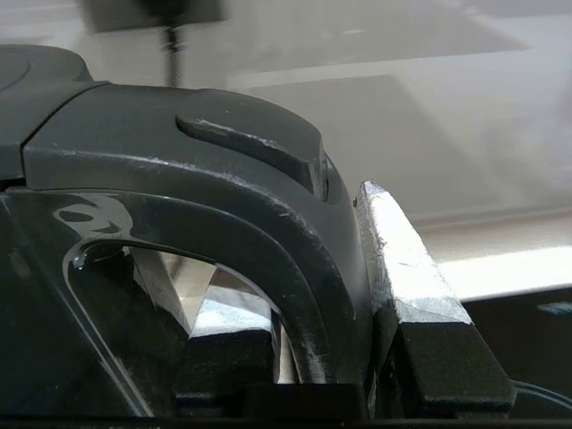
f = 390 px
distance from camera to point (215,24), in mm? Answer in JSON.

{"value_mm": 260}

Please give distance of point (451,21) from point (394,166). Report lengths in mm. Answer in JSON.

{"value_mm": 124}

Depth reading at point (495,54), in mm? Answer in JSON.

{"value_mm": 303}

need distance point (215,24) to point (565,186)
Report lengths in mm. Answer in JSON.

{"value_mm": 382}

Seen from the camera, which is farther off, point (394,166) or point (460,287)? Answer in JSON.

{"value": "point (460,287)"}

